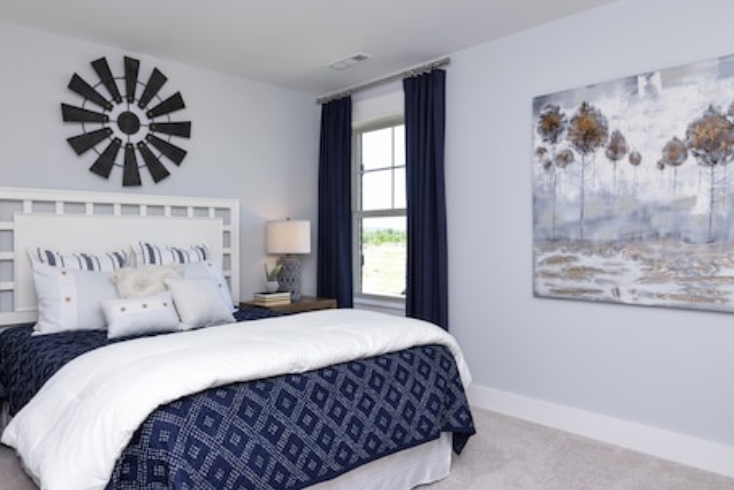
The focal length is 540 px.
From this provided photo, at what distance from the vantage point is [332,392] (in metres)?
2.12

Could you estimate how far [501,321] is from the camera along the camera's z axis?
3700mm

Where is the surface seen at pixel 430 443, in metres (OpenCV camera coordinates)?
(0.30, 0.95, 2.56)

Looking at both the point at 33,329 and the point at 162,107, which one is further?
the point at 162,107

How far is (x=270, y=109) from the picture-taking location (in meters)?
4.60

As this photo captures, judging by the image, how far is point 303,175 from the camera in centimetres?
483

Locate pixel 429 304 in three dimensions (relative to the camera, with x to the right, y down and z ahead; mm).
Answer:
(447, 440, 3958)

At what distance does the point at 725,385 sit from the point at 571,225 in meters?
1.13

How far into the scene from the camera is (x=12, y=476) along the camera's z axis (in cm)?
251

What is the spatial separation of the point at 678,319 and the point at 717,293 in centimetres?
23

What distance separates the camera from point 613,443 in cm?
315

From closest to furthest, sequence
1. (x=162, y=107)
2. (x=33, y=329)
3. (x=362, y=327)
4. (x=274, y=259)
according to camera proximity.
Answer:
(x=362, y=327) → (x=33, y=329) → (x=162, y=107) → (x=274, y=259)

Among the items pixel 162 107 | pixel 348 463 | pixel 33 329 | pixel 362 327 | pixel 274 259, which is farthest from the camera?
pixel 274 259

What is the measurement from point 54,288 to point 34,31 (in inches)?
65.7

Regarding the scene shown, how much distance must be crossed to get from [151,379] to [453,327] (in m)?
2.64

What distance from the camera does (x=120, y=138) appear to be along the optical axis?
12.0 ft

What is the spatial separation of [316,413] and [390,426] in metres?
0.40

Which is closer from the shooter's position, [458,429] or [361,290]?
[458,429]

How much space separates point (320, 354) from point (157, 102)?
2634 mm

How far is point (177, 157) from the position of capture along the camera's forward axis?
12.9 ft

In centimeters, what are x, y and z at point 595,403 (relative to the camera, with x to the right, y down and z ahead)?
(134, 94, 326)

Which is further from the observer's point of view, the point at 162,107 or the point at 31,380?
the point at 162,107

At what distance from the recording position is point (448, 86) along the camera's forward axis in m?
3.96
